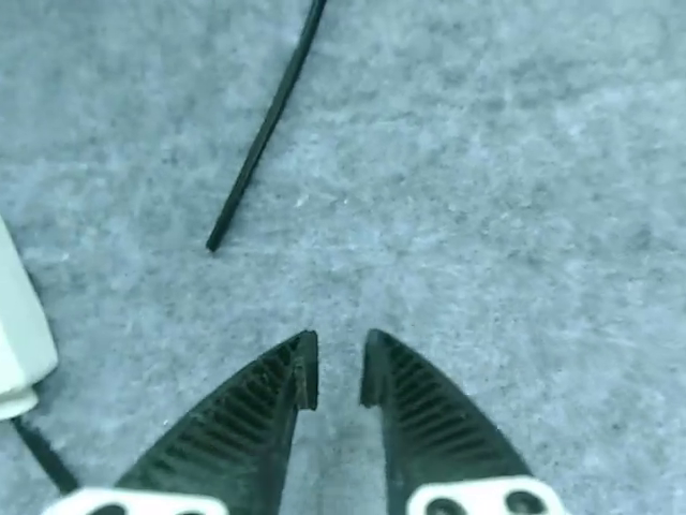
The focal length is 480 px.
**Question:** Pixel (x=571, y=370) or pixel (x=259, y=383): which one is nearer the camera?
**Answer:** pixel (x=259, y=383)

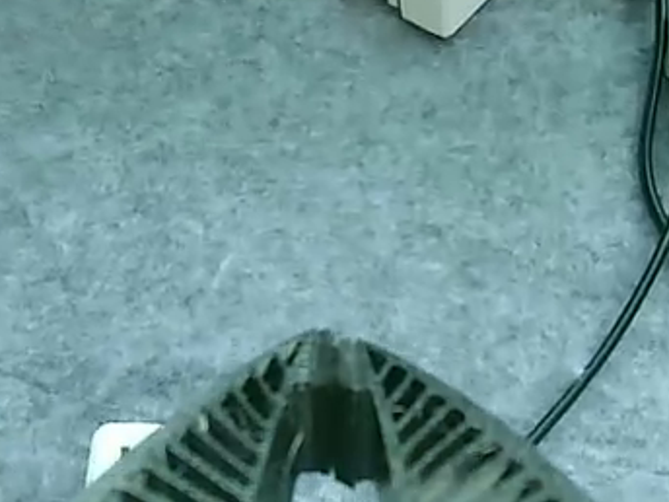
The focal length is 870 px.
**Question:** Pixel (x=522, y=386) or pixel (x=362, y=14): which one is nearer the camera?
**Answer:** pixel (x=522, y=386)

